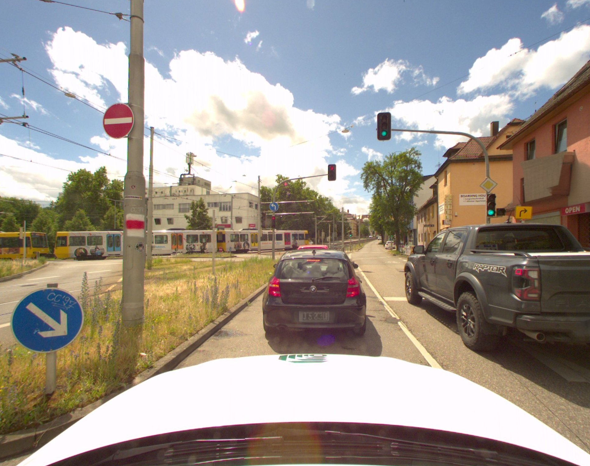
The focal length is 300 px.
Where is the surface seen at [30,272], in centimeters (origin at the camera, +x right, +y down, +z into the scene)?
(-1470, 218, 1665)

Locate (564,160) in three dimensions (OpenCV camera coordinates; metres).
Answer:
(10.24, -2.73, 11.25)

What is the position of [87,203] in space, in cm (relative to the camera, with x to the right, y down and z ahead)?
(-4627, -630, 6708)

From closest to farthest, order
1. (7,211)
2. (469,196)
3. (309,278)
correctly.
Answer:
1. (309,278)
2. (469,196)
3. (7,211)

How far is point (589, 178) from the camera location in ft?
29.0

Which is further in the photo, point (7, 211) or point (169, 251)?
point (7, 211)

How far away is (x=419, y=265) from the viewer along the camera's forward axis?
21.8ft

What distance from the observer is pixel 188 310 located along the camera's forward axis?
5.80 meters

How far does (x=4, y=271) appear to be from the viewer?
13334 mm

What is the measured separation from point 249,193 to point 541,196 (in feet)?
203

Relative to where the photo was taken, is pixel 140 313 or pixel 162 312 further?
pixel 162 312

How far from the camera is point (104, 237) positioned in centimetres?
3591

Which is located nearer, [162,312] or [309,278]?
[309,278]

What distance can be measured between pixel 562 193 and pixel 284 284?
426 inches

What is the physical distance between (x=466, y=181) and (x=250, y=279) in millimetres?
23468

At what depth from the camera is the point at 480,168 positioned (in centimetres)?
2584

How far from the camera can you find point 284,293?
452 centimetres

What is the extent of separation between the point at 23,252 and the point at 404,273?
35.4 meters

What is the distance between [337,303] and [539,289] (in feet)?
7.86

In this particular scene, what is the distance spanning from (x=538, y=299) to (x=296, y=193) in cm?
7330

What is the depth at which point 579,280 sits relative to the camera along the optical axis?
2746 millimetres

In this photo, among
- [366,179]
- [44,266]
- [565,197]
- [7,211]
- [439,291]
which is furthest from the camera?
[7,211]

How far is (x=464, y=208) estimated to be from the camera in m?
26.0
